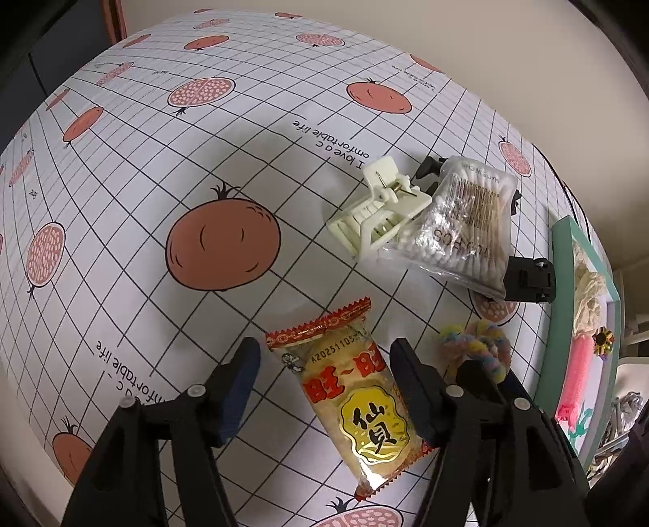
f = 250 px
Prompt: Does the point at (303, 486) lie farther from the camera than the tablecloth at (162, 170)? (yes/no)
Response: No

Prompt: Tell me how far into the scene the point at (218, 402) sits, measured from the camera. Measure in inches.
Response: Depth: 2.7 inches.

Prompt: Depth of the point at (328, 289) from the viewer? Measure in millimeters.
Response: Estimated at 143 millimeters.

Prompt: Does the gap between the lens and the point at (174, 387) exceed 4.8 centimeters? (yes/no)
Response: Yes

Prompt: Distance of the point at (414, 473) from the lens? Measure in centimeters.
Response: Somewhere near 11.8 centimeters.

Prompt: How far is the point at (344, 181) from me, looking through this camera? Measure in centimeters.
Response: The depth is 16.6 centimeters.

